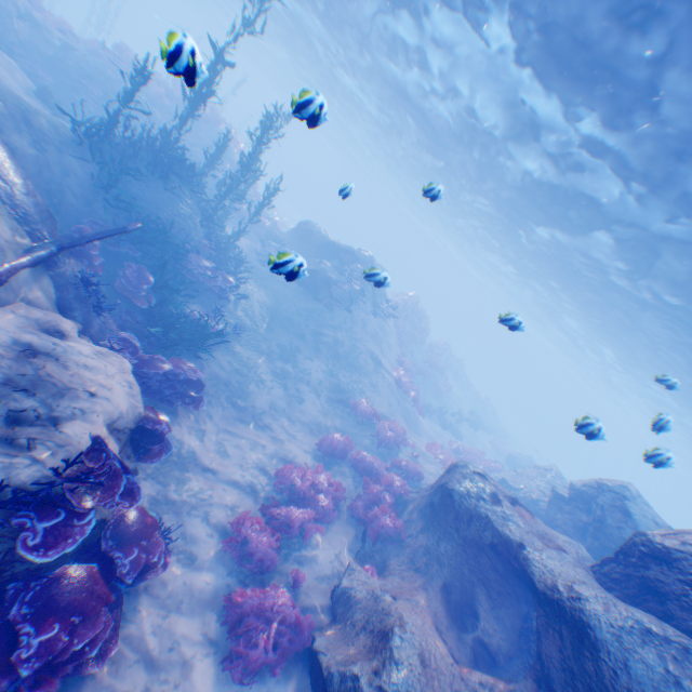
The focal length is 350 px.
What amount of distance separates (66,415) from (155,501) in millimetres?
3346

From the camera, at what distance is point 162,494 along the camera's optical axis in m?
7.61

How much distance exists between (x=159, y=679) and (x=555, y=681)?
240 inches

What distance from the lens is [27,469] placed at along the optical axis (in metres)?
4.04

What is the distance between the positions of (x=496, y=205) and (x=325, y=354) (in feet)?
53.7

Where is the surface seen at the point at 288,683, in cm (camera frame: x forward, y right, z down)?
(600, -100, 586)

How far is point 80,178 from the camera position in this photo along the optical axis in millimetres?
9484

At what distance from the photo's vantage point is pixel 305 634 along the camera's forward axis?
6.54 metres

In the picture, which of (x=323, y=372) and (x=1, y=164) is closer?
(x=1, y=164)

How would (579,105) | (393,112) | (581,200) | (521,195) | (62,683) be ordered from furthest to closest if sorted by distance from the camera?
(393,112)
(521,195)
(581,200)
(579,105)
(62,683)

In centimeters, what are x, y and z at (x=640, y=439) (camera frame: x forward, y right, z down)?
(6166, 5250, 1667)

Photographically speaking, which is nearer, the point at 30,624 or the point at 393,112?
the point at 30,624

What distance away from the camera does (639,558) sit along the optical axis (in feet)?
20.7

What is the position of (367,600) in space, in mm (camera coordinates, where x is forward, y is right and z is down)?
(7180, 438, 5284)

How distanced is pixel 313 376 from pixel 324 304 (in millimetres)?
4957

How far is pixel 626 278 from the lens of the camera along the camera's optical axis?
17.8 metres

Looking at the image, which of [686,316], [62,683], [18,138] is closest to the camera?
[62,683]

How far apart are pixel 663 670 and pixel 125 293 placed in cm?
1288

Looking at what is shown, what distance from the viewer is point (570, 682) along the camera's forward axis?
5.27m

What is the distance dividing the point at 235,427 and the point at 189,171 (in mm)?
9559

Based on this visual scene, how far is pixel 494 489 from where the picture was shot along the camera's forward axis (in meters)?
9.32

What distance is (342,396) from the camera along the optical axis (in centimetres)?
1579

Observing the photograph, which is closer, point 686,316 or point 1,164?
point 1,164
